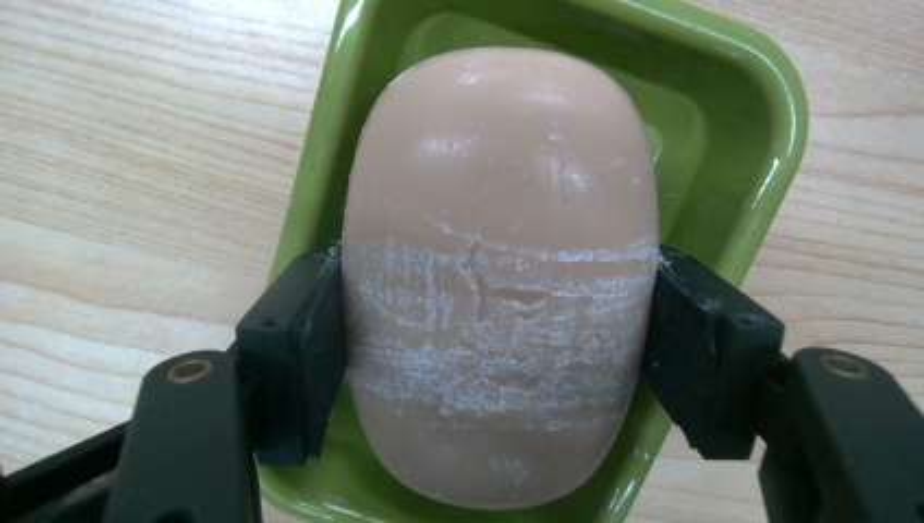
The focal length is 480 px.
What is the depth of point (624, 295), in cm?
7.8
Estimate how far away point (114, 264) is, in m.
0.135
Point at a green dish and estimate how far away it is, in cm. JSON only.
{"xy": [707, 77], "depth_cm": 10.0}
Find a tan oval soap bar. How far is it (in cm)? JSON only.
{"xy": [502, 223], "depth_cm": 7.2}
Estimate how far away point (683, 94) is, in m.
0.111
